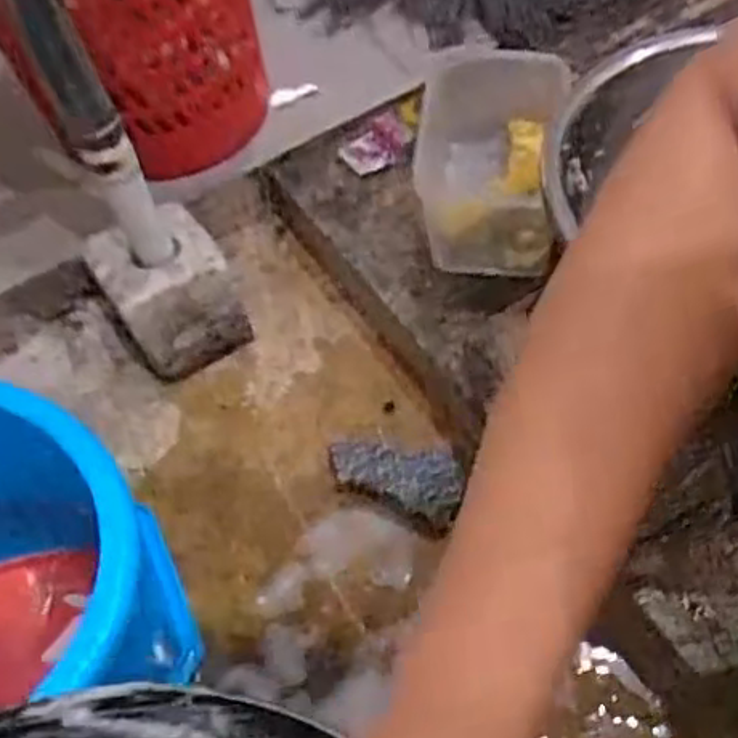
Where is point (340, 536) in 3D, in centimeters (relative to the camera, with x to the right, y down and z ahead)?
(-2.4, 14.9, 82.3)

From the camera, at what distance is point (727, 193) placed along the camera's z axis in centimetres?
31.2

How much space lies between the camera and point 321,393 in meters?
0.907

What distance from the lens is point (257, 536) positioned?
82.5 centimetres

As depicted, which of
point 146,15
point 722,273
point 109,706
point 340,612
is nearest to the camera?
point 722,273

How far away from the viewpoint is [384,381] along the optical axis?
0.895 m

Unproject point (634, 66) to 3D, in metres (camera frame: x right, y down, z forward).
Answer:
(0.194, -0.211, 0.697)

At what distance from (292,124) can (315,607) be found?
50.1cm

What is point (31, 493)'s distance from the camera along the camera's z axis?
28.47 inches

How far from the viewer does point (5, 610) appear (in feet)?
2.223

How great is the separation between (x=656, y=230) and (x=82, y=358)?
2.466 feet

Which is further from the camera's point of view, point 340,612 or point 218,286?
point 218,286

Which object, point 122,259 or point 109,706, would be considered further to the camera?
point 122,259

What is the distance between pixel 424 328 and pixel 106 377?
0.314 m

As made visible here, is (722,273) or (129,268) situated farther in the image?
(129,268)

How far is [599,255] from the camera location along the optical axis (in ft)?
1.061

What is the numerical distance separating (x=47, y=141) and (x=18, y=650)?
52.3 cm

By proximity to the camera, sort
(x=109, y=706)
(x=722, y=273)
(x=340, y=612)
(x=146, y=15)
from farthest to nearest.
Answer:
(x=146, y=15), (x=340, y=612), (x=109, y=706), (x=722, y=273)

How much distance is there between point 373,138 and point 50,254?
1.060ft

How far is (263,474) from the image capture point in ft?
2.791

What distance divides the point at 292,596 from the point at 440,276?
1.050ft

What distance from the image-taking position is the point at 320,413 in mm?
905

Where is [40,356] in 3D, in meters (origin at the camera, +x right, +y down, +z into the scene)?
(-0.299, 0.001, 0.978)
